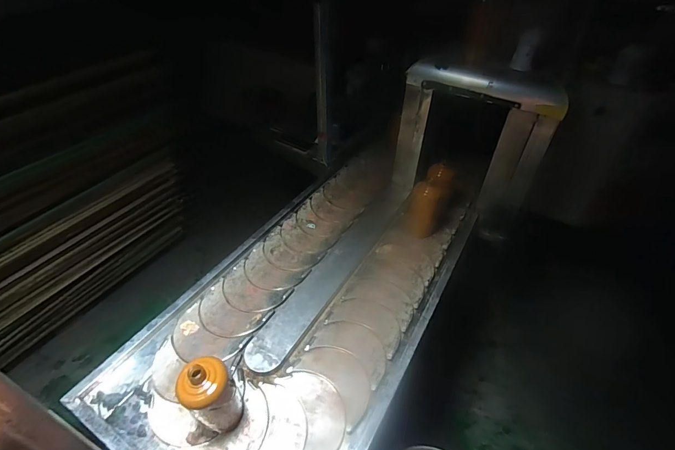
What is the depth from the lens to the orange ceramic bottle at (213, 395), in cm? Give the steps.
Edges: (213, 356), (213, 431)
Real span parallel to the image plane ≈ 13.3 cm
Span in pixels = 431 − 356 = 75 px
Focal length ≈ 360 px
Depth = focal length × real span / span in pixels = 360 × 13.3 / 75 = 63.8 cm
